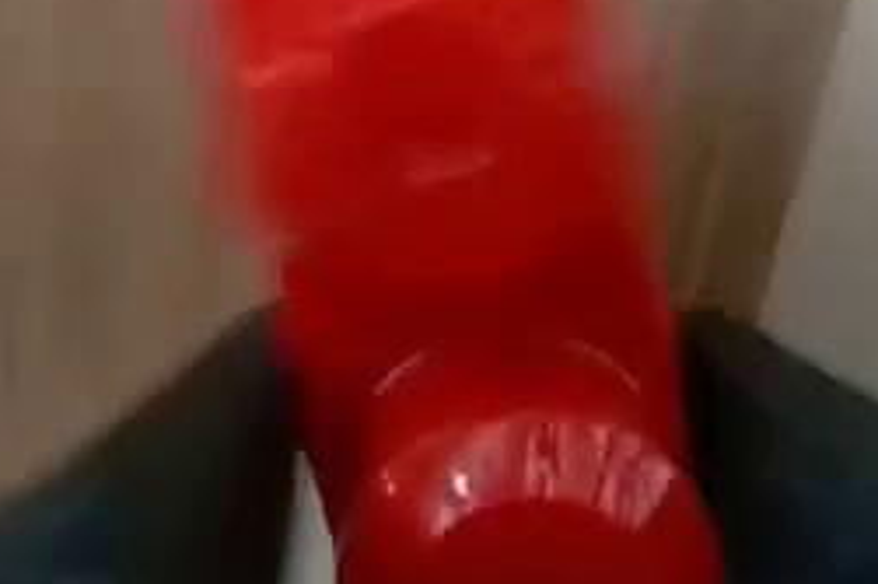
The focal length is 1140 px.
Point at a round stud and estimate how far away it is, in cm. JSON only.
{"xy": [533, 543], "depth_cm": 7.2}
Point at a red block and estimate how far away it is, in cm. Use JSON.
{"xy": [442, 194], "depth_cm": 8.1}
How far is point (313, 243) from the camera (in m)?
0.08
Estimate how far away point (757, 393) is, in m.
0.09
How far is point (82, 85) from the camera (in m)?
0.11
